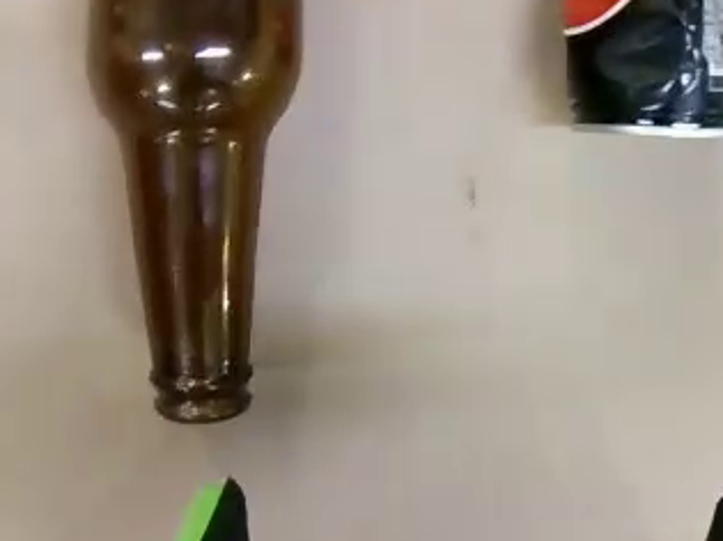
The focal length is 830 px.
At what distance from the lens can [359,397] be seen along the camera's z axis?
10.27 inches

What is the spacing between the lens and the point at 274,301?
0.251 meters

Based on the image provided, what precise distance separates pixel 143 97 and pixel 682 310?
19.8cm

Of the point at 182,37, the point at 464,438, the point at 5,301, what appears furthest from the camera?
the point at 464,438

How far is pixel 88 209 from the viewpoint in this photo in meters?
0.235

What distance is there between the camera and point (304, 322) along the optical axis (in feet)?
0.832

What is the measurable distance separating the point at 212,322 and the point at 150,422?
0.195ft

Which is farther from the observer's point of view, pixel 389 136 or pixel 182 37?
pixel 389 136

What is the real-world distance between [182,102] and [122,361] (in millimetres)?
92

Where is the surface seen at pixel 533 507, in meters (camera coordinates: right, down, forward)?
(0.060, 0.084, 0.281)

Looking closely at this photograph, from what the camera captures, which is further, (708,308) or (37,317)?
(708,308)

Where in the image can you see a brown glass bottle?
[200, 95]

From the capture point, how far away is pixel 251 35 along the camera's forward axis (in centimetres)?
18.7

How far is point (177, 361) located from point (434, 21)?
0.127 metres

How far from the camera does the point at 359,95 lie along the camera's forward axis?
0.246 metres

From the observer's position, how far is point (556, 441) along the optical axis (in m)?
0.279

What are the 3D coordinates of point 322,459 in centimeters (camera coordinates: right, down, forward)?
(-1.3, 6.0, 26.2)

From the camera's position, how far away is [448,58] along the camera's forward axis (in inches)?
9.84
